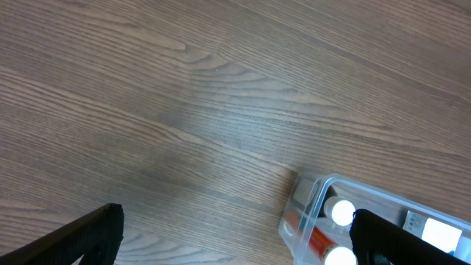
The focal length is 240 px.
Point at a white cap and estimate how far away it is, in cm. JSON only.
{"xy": [339, 208], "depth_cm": 27.4}
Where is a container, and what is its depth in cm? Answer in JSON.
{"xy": [321, 191], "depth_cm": 29.5}
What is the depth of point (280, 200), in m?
0.381
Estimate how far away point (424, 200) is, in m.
0.429
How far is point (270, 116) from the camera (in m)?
0.377
